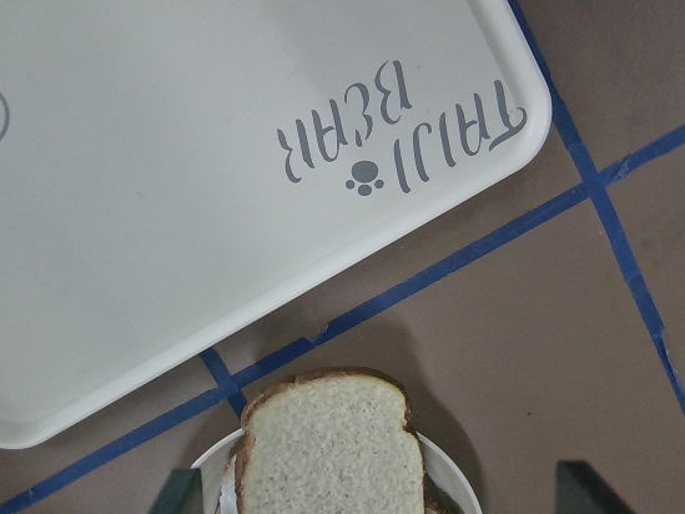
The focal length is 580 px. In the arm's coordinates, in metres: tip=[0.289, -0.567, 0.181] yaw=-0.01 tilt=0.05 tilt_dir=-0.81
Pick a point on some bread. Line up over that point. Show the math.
Bread: pixel (331, 462)
Where the gripper would land: (342, 327)
Offset right in the image ≈ -0.009 m
Offset up in the image ≈ -0.065 m
Image right, in the arm's axes = (cos(yaw), sin(yaw)) = (cos(-0.01), sin(-0.01)) = (1.000, -0.010)
Image up, in the arm's axes = (-sin(yaw), cos(yaw)) = (0.010, 1.000)
Move = offset right · image right + offset up · image up = -0.009 · (1.000, -0.010) + (-0.065) · (0.010, 1.000) = (-0.010, -0.065) m
Goal = tip + move = (0.289, -0.567) + (-0.010, -0.065) = (0.279, -0.632) m
Length of the move = √((-0.010)² + (-0.065)²) = 0.066 m
Lined up before the move (within 0.02 m)? 0.066 ≥ 0.02, so no
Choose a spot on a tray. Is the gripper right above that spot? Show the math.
Tray: pixel (170, 149)
Where the gripper would land: (342, 327)
Offset right in the image ≈ -0.095 m
Offset up in the image ≈ 0.104 m
Image right, in the arm's axes = (cos(yaw), sin(yaw)) = (cos(-0.01), sin(-0.01)) = (1.000, -0.010)
Image up, in the arm's axes = (-sin(yaw), cos(yaw)) = (0.010, 1.000)
Move = offset right · image right + offset up · image up = -0.095 · (1.000, -0.010) + 0.104 · (0.010, 1.000) = (-0.094, 0.105) m
Goal = tip + move = (0.289, -0.567) + (-0.094, 0.105) = (0.195, -0.462) m
Length of the move = √((-0.094)² + 0.105²) = 0.141 m
Lined up (within 0.02 m)? 0.141 ≥ 0.02, so no
